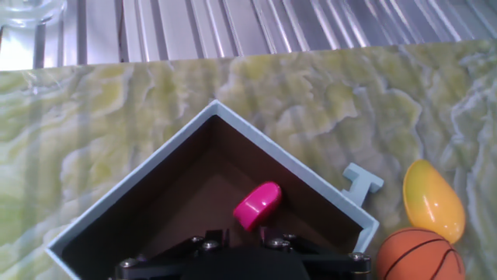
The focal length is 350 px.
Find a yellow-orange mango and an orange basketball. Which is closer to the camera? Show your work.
Yellow-orange mango: pixel (432, 200), depth: about 29.8 cm
Orange basketball: pixel (418, 255), depth: about 24.3 cm
Depths: 24.3 < 29.8
Answer: orange basketball
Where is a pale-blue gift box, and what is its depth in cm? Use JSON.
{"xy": [130, 178], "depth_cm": 22.8}
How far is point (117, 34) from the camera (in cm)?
37.8
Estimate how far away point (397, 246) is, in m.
0.256
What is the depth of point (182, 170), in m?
0.299
